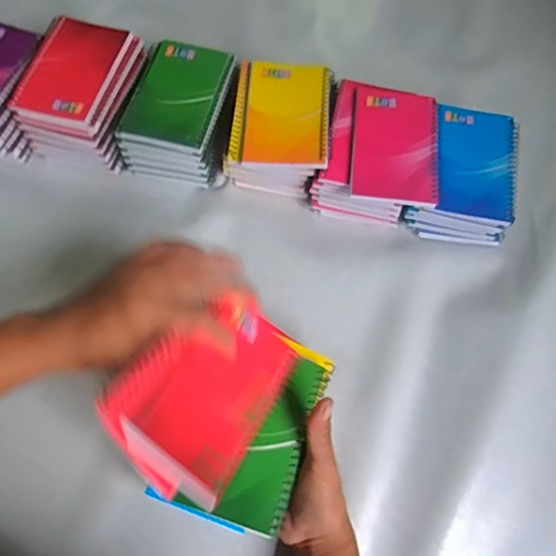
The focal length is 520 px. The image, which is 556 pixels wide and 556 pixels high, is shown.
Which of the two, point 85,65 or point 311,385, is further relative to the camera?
point 85,65

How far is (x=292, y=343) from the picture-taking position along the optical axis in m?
0.425

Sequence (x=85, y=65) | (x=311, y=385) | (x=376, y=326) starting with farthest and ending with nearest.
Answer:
(x=85, y=65) > (x=376, y=326) > (x=311, y=385)

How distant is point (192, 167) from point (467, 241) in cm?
29.0

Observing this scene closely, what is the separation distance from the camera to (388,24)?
0.668 m

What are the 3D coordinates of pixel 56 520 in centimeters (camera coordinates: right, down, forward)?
(-17.8, 19.5, 42.0)

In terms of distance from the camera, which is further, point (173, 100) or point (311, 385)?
point (173, 100)

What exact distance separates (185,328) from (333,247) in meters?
0.218

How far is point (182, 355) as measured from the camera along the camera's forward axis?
0.352 m

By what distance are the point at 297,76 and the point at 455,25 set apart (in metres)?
0.268

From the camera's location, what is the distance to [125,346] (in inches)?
13.39

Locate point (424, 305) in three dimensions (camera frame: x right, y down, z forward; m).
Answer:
(0.140, 0.026, 0.500)

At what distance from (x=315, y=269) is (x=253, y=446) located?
0.195 m

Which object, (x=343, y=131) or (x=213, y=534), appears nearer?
(x=213, y=534)

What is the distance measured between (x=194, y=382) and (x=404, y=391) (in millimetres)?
206

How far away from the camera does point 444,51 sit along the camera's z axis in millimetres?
647

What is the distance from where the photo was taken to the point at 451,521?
1.411 ft

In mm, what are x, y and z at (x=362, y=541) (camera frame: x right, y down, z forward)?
(69, 214, 425)

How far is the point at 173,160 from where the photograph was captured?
0.533 meters

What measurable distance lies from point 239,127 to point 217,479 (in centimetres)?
32.8

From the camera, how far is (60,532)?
0.418 metres

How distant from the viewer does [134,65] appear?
1.806 feet

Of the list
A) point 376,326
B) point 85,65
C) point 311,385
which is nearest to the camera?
point 311,385
